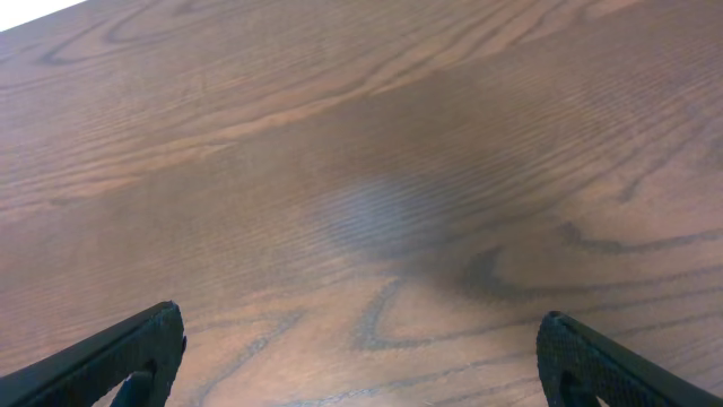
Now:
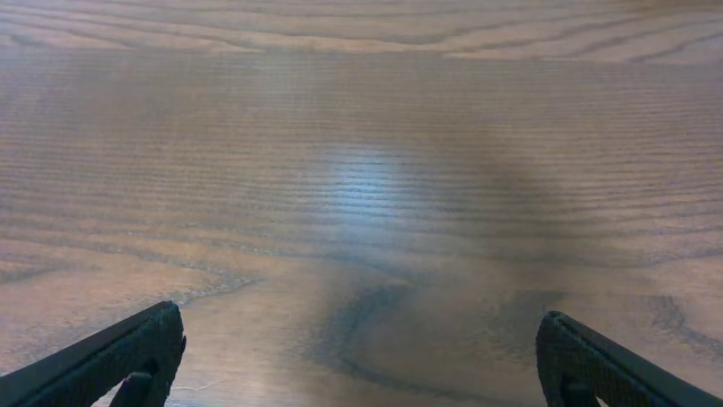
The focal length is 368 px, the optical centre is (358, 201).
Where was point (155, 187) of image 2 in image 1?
[208, 275]
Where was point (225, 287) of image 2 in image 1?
[285, 325]
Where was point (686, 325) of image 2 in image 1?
[583, 237]
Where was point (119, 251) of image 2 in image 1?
[206, 328]
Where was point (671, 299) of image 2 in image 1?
[571, 223]
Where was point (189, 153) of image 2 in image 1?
[220, 242]
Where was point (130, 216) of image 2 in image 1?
[202, 302]
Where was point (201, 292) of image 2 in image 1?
[271, 334]
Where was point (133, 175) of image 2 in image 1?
[190, 273]
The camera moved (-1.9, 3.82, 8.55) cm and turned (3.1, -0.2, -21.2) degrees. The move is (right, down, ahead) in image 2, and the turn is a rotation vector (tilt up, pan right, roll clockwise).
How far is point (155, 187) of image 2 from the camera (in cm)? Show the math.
Match in image 1: (208, 275)
Lens distortion: small
Corrected for the turn = (208, 275) rotated by (-3.1, 0.2, 21.2) degrees = (188, 236)
Disparity in y = 236 − 187 = 49 px
Pixels from centre = 236 − 201 = 35 px
Depth = (focal length × move down − pixels from centre × move ahead) / disparity = (368 × 3.82 − 35 × 8.55) / 49 = (1405.76 − 299.25) / 49 = 1106.51 / 49 = 22.6 cm
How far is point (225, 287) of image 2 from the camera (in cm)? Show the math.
Match in image 1: (285, 325)
Lens distortion: small
Corrected for the turn = (285, 325) rotated by (-3.1, 0.2, 21.2) degrees = (241, 312)
Disparity in y = 312 − 287 = 25 px
Pixels from centre = 312 − 201 = 111 px
Depth = (focal length × move down − pixels from centre × move ahead) / disparity = (368 × 3.82 − 111 × 8.55) / 25 = (1405.76 − 949.05) / 25 = 456.71 / 25 = 18.3 cm
